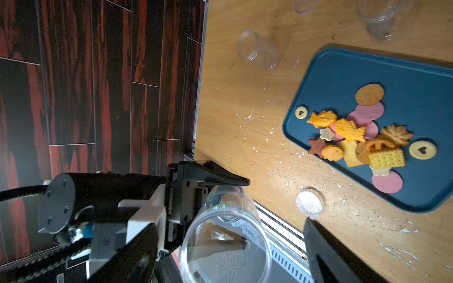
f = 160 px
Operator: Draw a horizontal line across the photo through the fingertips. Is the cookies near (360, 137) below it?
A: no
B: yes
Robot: A
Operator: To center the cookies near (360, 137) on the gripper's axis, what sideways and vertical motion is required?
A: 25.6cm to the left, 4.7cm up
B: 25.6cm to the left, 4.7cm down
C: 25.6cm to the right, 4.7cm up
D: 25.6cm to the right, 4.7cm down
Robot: D
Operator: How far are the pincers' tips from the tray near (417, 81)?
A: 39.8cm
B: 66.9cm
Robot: A
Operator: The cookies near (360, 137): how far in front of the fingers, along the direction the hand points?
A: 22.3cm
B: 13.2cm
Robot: A
